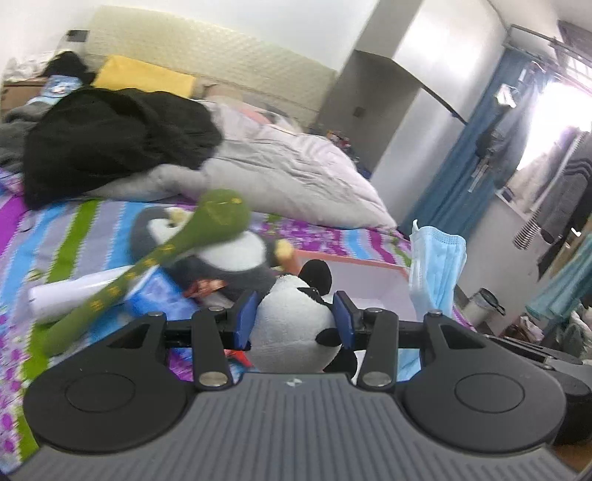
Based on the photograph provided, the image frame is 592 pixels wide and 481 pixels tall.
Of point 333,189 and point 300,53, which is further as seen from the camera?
point 300,53

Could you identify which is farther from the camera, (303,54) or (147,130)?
(303,54)

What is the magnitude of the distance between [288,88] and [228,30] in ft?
2.082

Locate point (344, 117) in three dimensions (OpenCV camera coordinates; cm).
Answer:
(41.0, -96.7, 215.0)

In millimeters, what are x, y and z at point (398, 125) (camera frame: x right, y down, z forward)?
(769, -812, 1865)

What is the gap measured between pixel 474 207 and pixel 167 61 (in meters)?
2.609

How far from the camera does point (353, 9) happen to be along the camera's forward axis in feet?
5.230

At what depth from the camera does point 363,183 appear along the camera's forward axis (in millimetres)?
1309

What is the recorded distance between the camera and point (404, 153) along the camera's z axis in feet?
6.641

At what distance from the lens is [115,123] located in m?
0.515

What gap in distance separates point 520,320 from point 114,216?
6.844ft

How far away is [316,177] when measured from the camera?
1.054 metres

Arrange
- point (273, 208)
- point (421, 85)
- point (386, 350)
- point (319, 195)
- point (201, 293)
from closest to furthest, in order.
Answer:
1. point (386, 350)
2. point (201, 293)
3. point (273, 208)
4. point (319, 195)
5. point (421, 85)

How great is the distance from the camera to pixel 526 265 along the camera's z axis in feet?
5.421

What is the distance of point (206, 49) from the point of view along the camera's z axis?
149.1 cm

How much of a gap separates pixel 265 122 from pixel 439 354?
1.362m

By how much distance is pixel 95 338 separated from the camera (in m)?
0.323

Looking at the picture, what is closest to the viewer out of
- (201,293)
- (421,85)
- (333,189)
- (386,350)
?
(386,350)

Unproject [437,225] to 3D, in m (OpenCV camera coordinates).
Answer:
(1.267, -0.075, 2.244)

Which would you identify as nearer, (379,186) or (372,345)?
(372,345)

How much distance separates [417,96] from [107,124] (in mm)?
1952

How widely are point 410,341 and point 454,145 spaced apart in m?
2.629

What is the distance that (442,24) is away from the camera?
1351 millimetres
